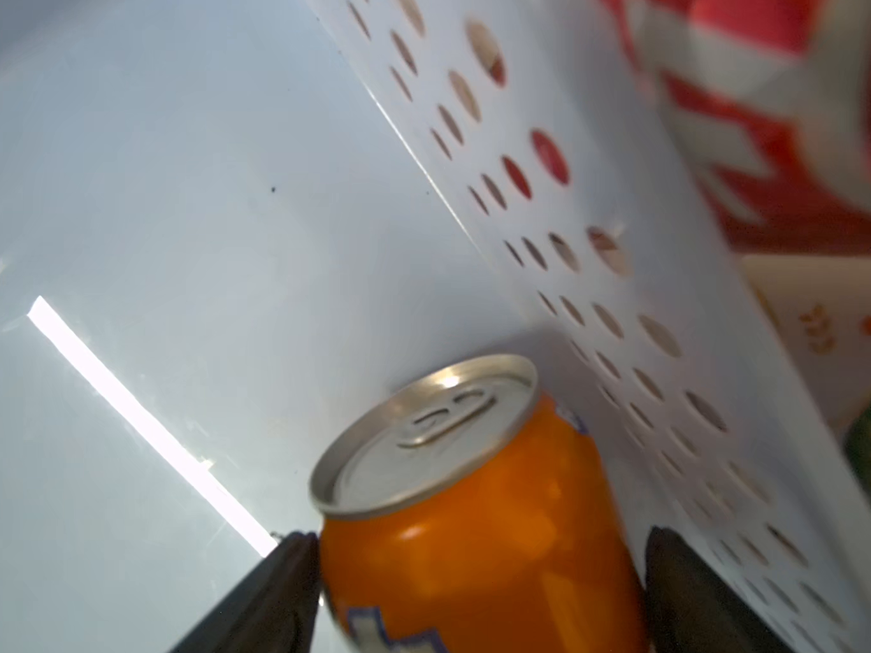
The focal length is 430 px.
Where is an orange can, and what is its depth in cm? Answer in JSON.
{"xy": [469, 497], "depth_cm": 7.2}
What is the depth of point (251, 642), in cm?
7.0
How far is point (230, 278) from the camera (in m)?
0.116
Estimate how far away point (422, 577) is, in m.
0.070
